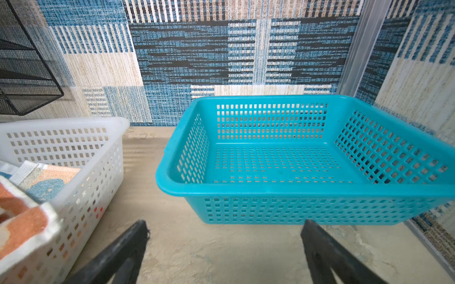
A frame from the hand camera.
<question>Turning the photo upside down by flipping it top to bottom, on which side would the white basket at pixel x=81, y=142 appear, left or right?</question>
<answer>left</answer>
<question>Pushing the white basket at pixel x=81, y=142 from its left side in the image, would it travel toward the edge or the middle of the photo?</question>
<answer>the middle</answer>
